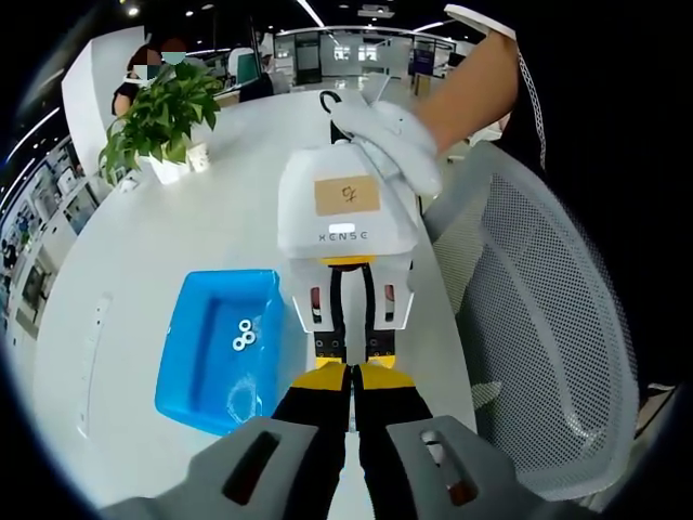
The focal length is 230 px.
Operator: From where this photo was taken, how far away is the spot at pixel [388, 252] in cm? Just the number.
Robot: 9.6
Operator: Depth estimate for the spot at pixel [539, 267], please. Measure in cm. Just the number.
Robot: 19.0
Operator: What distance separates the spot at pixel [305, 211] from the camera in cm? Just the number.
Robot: 9.2
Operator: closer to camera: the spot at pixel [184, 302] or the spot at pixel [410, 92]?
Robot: spot at pixel [184, 302]
